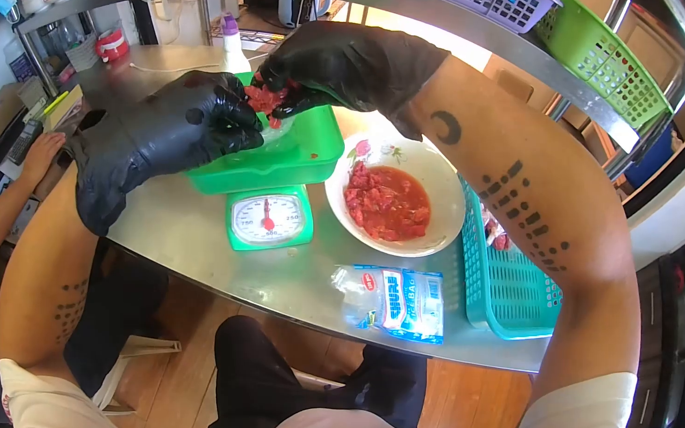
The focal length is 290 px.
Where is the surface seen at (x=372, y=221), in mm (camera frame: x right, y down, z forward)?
(46, 11, 430)

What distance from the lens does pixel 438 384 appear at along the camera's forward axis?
1.052m

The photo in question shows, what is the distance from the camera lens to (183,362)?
0.930 meters

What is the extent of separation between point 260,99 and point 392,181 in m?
0.286

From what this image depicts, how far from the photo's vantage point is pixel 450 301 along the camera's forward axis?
0.445 meters

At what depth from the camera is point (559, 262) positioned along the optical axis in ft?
0.475

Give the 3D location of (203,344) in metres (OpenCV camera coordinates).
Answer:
(-0.559, 0.541, 0.986)

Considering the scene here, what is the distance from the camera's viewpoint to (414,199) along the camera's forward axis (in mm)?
467

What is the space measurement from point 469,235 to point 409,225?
0.359ft

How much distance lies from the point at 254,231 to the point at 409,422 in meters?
0.492

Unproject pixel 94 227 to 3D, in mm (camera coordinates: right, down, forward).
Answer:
(-165, 8, 138)

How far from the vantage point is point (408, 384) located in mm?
517

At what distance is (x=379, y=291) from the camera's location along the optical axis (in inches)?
14.02

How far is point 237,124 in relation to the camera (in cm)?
21.3

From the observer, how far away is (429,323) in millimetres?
379
